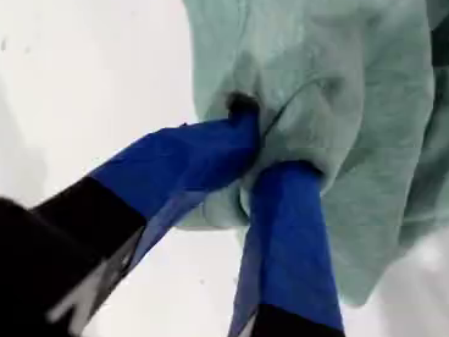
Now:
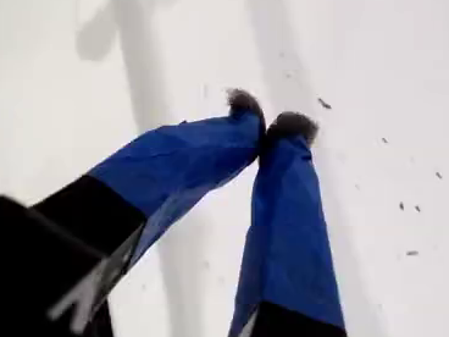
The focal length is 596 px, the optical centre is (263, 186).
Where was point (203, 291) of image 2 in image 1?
out of view
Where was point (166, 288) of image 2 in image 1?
out of view
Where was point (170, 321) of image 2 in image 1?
out of view
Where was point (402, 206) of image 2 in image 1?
out of view
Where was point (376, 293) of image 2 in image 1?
out of view
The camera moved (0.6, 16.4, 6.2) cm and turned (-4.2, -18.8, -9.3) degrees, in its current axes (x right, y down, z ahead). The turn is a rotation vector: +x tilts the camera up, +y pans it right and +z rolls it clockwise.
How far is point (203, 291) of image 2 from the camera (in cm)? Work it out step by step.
In image 1: out of view, so can't triangulate
Depth ≈ 44.1 cm
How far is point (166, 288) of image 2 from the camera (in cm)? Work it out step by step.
In image 1: out of view, so can't triangulate
Depth ≈ 47.8 cm
